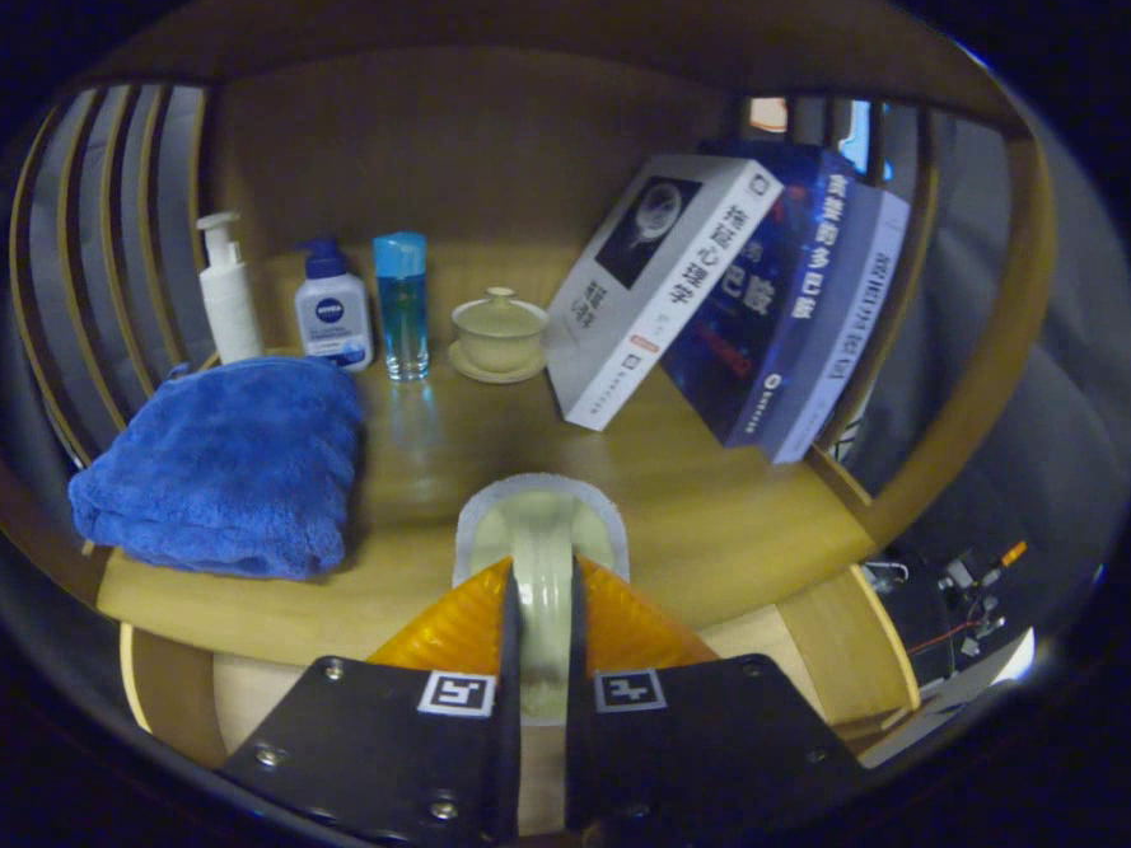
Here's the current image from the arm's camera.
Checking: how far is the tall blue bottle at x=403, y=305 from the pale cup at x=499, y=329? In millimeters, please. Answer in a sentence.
The 3D distance between the tall blue bottle at x=403, y=305 and the pale cup at x=499, y=329 comes to 79 mm.
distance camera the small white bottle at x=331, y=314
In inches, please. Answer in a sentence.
The small white bottle at x=331, y=314 sits 12.0 in from the camera.
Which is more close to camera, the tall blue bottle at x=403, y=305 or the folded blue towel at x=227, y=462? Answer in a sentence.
Of the tall blue bottle at x=403, y=305 and the folded blue towel at x=227, y=462, the one in front from the camera's view is the folded blue towel.
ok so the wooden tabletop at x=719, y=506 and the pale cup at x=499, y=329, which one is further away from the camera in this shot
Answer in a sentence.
Looking at the wooden tabletop at x=719, y=506 and the pale cup at x=499, y=329, the one further back is the pale cup.
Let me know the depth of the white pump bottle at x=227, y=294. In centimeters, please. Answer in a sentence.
The white pump bottle at x=227, y=294 is at a depth of 25.1 cm.
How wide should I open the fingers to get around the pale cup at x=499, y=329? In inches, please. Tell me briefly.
Measured across, the pale cup at x=499, y=329 comes to 2.8 in.
